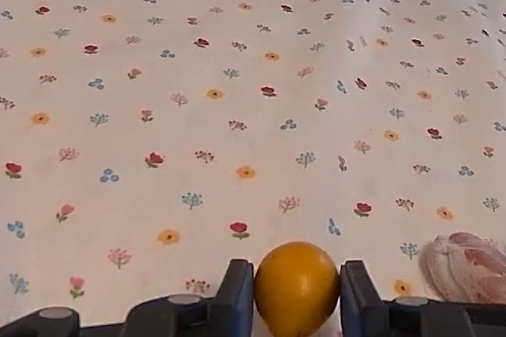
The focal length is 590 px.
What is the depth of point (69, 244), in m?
0.18
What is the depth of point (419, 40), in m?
0.36
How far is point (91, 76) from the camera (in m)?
0.25
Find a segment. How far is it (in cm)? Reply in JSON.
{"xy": [473, 278], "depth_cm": 18.9}
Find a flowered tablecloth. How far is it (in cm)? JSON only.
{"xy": [164, 81], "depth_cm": 26.2}
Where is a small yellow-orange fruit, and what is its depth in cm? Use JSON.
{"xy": [296, 292], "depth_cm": 14.6}
